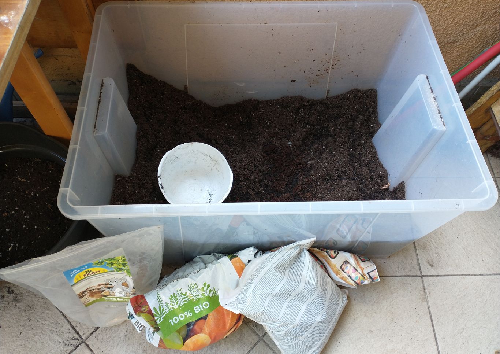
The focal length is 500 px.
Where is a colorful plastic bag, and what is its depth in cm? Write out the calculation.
Location: (191, 303)
Edge pixels: (146, 336), (260, 253)
Span in pixels = √((260 − 146)² + (336 − 253)²) = 141 px
True span ≈ 30.7 cm
Distance from the camera = focal length × true span ÷ span in pixels = 500 × 30.7 ÷ 141 = 108.9 cm
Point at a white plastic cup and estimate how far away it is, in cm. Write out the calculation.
Location: (194, 174)
Edge pixels: (158, 172), (232, 177)
Span in pixels = √((232 − 158)² + (177 − 172)²) = 74 px
True span ≈ 18.2 cm
Distance from the camera = focal length × true span ÷ span in pixels = 500 × 18.2 ÷ 74 = 123.0 cm
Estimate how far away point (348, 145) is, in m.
1.333
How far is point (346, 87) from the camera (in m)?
1.386
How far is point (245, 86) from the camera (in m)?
1.376
